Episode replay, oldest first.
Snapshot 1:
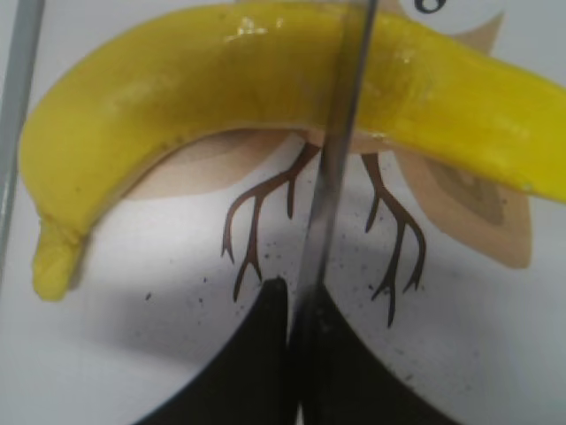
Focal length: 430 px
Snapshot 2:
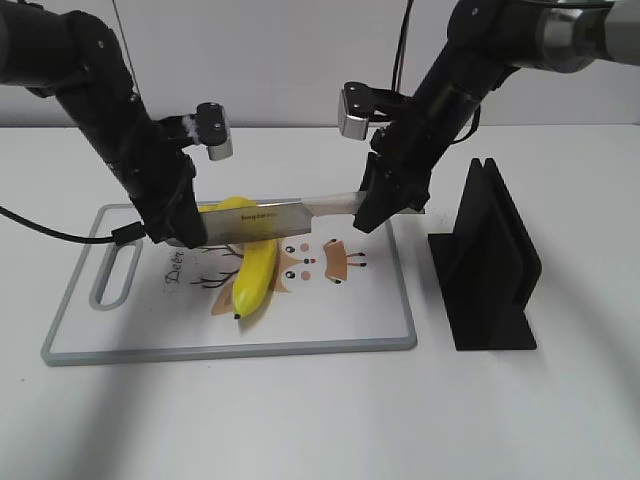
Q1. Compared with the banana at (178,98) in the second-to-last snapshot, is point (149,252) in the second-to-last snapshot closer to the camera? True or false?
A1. False.

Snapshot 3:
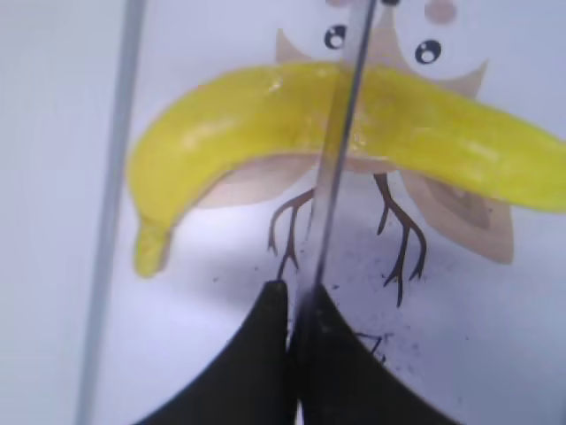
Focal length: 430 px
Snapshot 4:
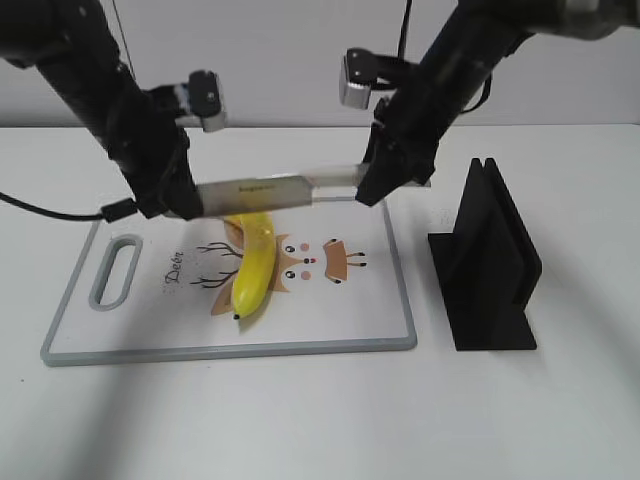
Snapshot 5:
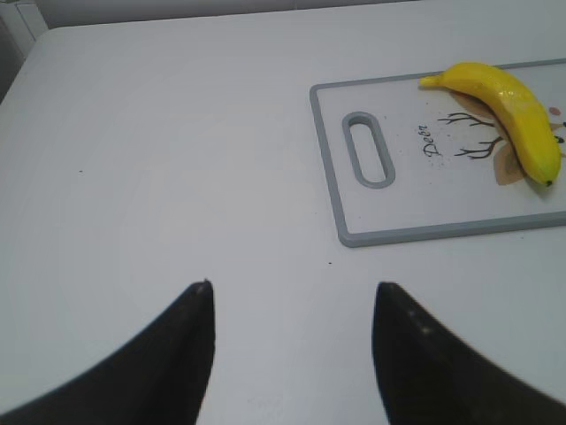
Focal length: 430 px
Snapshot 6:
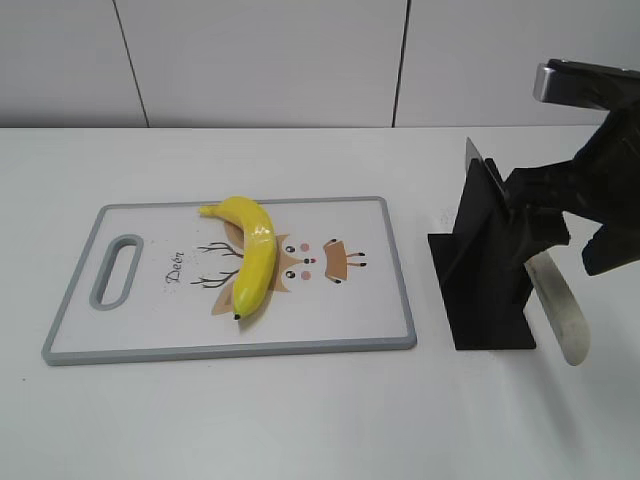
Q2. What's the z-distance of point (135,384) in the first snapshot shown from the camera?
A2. Roughly 14.7cm.

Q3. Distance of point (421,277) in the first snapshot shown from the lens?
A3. Roughly 15.1cm.

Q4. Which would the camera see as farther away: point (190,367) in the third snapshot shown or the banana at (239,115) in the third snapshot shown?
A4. Point (190,367) in the third snapshot shown.

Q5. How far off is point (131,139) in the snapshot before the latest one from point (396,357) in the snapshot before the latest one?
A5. Roughly 46.2cm.

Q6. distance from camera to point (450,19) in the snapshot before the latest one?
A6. Roughly 61.6cm.

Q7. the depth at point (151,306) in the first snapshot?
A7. Roughly 14.6cm.

